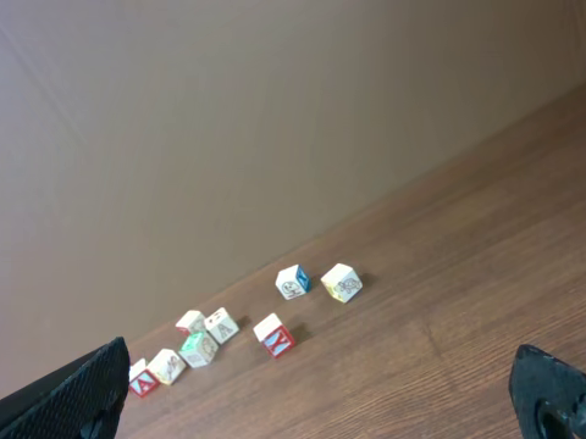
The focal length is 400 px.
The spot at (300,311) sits 489 mm from the camera.
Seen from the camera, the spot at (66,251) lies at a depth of 634 mm.
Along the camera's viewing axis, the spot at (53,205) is 605 mm out.
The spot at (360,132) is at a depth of 597 mm.
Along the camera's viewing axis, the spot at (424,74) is 572 mm out.
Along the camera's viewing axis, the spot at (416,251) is 459 mm out.
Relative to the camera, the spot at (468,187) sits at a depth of 521 mm.
